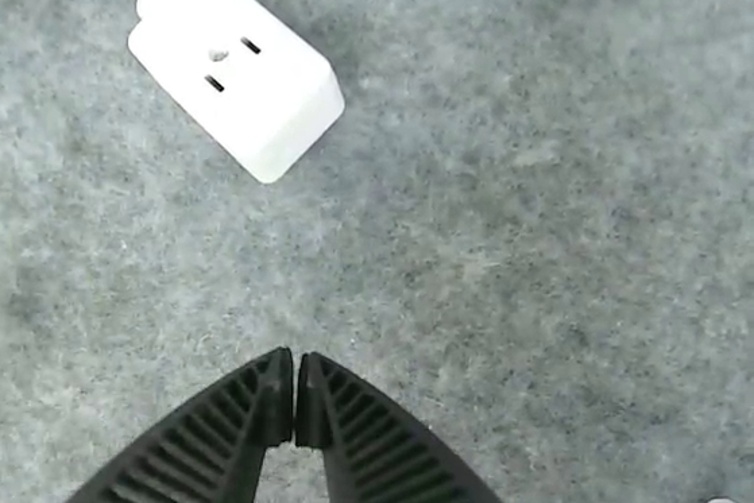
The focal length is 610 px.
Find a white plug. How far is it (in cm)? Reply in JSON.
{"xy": [261, 89], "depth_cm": 14.3}
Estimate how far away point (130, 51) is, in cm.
17.2
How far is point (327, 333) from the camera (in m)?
0.17
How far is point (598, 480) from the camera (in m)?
0.17
